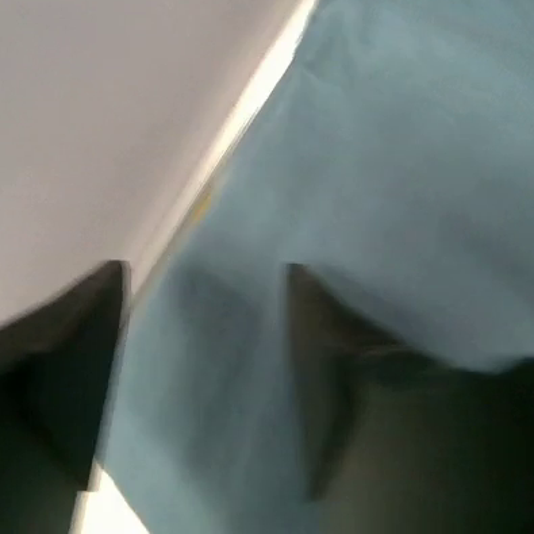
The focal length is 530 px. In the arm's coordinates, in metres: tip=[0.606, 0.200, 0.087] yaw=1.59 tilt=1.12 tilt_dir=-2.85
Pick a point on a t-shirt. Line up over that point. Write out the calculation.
T-shirt: pixel (449, 156)
Spot straight below the gripper: (283, 281)
Error right in the picture ≈ 0.061 m
Error up in the picture ≈ 0.041 m
Picture right, in the arm's axes = (cos(yaw), sin(yaw)) = (cos(1.59), sin(1.59)) = (-0.019, 1.000)
Picture up, in the arm's axes = (-sin(yaw), cos(yaw)) = (-1.000, -0.019)
Move = error right * picture right + error up * picture up = 0.061 * (-0.019, 1.000) + 0.041 * (-1.000, -0.019) = (-0.042, 0.060) m
New position = tip + move = (0.606, 0.200) + (-0.042, 0.060) = (0.564, 0.260) m
Distance to move = sqrt((-0.042)^2 + 0.060^2) = 0.073 m
Lined up to begin with (within 0.02 m)? 0.073 >= 0.02, so no
